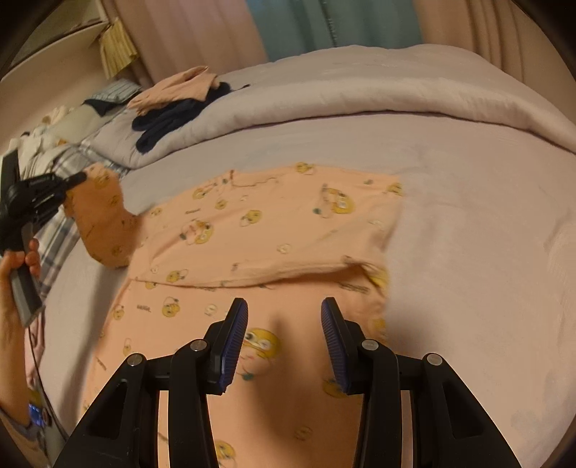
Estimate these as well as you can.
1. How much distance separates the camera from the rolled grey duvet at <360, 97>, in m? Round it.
0.34 metres.
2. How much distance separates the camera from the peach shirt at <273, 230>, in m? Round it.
0.23 metres.
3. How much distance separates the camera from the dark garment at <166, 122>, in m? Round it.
0.47 metres.
